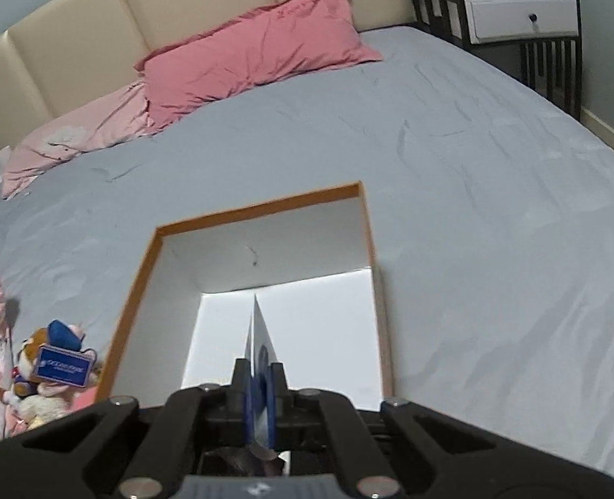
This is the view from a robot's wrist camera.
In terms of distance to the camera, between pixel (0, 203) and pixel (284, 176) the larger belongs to pixel (0, 203).
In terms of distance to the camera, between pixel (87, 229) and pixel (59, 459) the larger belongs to pixel (87, 229).
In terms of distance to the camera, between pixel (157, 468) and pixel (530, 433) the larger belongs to pixel (530, 433).
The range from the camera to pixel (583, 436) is 246 mm.
